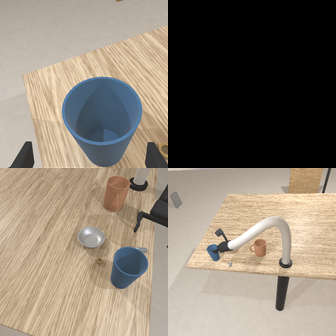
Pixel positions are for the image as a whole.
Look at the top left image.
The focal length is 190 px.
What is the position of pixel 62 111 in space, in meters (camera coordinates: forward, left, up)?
(0.197, 0.023, -0.029)

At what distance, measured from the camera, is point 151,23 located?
1.67 metres

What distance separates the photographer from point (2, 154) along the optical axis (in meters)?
1.05

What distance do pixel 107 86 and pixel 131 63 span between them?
174mm

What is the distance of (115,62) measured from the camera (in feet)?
1.28

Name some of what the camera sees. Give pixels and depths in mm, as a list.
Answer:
- cup (102, 118): 272 mm

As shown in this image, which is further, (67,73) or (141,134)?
(67,73)

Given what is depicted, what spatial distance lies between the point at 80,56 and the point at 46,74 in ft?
0.28

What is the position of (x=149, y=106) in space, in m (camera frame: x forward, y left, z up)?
(0.314, -0.108, -0.037)

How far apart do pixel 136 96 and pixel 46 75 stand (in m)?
0.23

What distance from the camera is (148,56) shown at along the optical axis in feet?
1.27

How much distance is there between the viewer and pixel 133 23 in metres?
1.71

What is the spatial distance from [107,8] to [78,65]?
1.71 m

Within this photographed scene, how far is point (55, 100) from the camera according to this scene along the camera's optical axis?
0.34m

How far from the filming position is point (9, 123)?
3.855ft

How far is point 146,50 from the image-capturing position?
0.40 meters
